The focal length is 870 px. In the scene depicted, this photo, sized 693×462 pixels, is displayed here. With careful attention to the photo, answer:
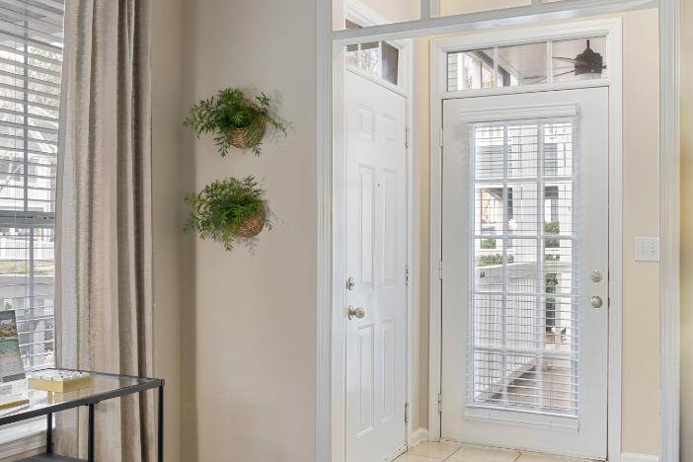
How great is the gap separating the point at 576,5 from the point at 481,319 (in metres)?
2.27

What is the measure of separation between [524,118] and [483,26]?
1595 millimetres

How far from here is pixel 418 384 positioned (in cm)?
516

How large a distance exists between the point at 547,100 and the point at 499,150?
37 centimetres

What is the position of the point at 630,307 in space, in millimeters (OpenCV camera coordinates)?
(1466, 403, 4785)

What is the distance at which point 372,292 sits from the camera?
4478 millimetres

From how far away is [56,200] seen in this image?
307 cm

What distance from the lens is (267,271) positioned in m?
3.75

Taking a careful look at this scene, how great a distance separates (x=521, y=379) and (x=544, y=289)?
52 centimetres

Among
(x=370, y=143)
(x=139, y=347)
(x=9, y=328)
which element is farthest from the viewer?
(x=370, y=143)

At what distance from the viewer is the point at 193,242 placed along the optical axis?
12.8ft

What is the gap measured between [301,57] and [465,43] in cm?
167

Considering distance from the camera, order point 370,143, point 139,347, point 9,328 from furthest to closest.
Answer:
point 370,143
point 139,347
point 9,328

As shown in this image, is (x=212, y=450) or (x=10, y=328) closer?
(x=10, y=328)

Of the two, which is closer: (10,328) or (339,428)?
(10,328)

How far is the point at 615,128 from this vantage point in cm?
482

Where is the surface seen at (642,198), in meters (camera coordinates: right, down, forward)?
(1.51, -0.16, 4.75)

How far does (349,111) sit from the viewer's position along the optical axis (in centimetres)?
416

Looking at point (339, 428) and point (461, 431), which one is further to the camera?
point (461, 431)

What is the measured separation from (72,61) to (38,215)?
1.90ft

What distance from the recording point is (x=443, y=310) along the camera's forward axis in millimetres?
5187

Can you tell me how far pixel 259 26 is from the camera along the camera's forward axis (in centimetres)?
378

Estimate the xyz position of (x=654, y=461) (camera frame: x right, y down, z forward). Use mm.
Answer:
(1576, 1196, 4732)
